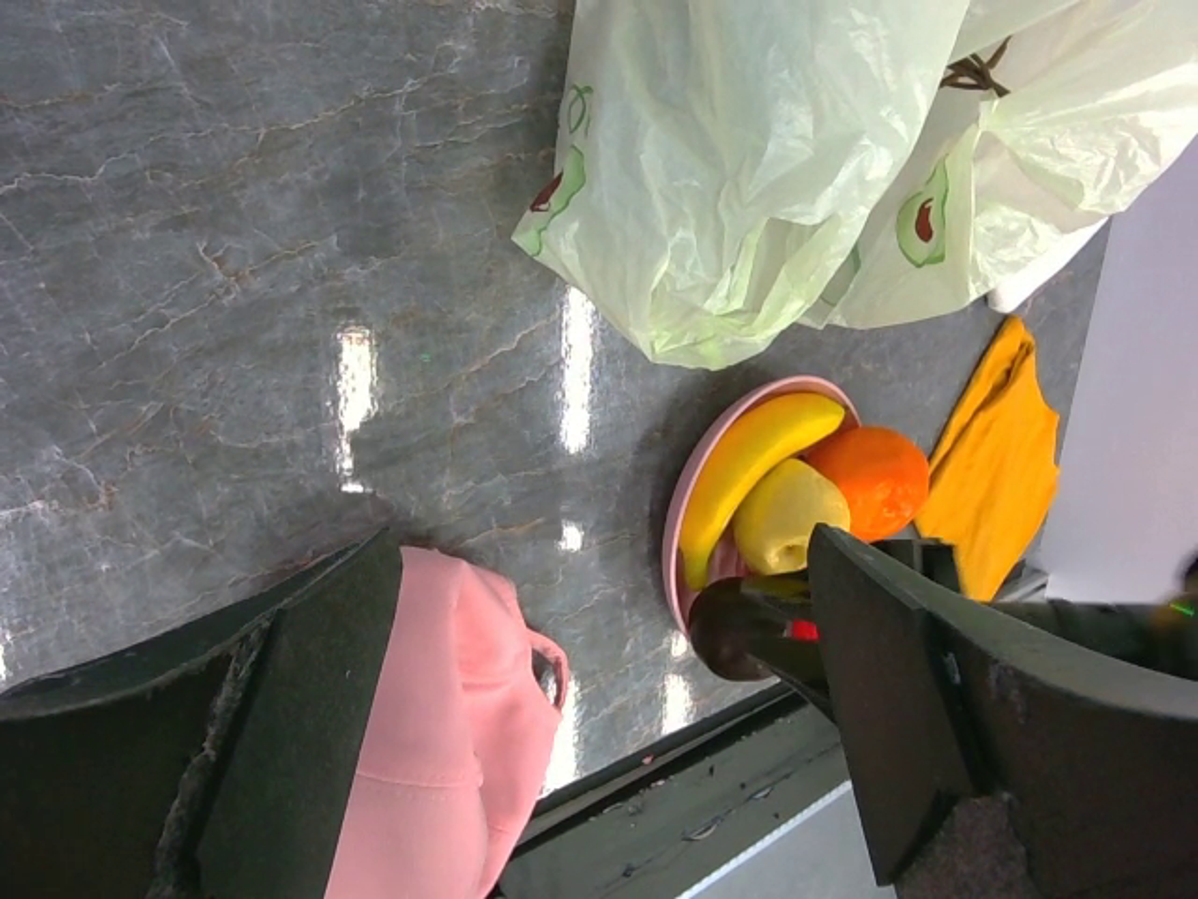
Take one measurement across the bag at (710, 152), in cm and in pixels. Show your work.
Real span ~ 13.5 cm
Edge pixels: (563, 112), (879, 199)
Span in the image = sqrt((879 - 563)**2 + (199 - 112)**2) = 328 px
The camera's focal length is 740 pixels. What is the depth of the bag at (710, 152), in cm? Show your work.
Distance from the camera = focal length * real span / span in the image = 740 * 13.5 / 328 = 30.5 cm
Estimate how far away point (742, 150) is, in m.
0.283
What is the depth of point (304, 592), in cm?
10.5
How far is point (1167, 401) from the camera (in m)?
0.813
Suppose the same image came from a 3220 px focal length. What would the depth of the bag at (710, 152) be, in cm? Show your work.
Distance from the camera = focal length * real span / span in the image = 3220 * 13.5 / 328 = 132.5 cm
